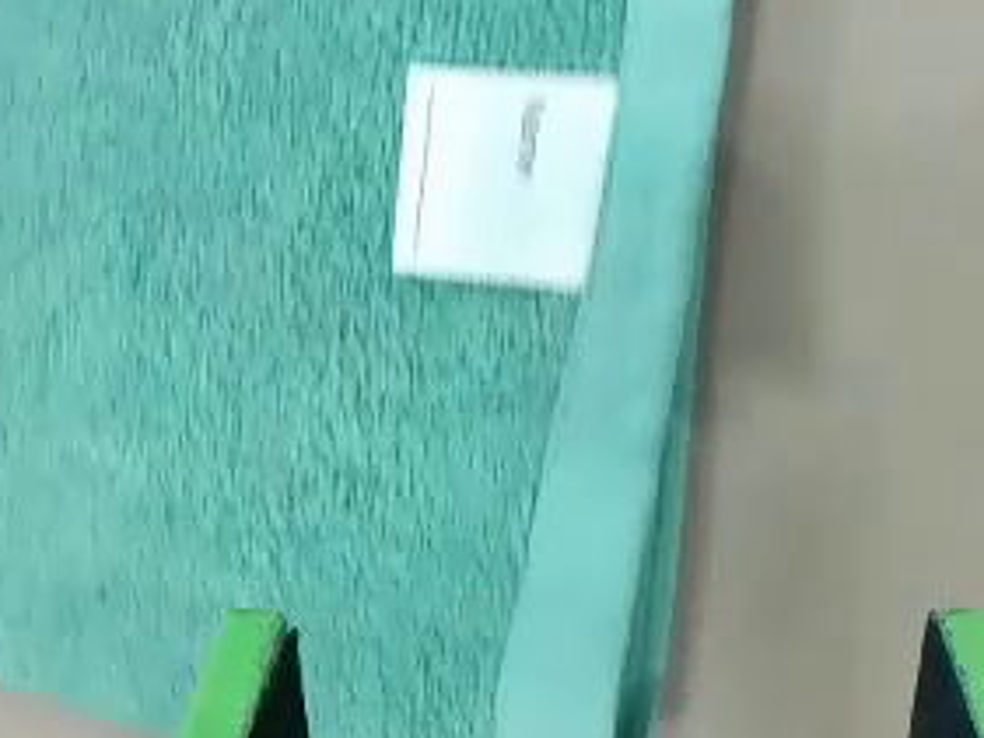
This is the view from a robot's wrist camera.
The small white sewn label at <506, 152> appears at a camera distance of 20 centimeters.
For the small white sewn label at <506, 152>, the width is 3 centimeters.
